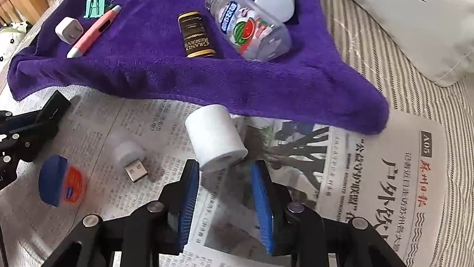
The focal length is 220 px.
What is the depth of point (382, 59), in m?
0.162
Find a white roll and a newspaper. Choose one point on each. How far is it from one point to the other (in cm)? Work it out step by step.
White roll: pixel (216, 141), depth ~ 11.0 cm
Newspaper: pixel (388, 179), depth ~ 11.0 cm
Gap in the image plane ~ 12.0 cm
Depth gap = 11.0 - 11.0 = 0.0 cm
Distance = sqrt(gap in the image plane**2 + depth gap**2) = sqrt(12.0**2 + 0.0**2) = 12.0 cm
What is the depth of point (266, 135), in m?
0.138
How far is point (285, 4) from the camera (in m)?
0.159
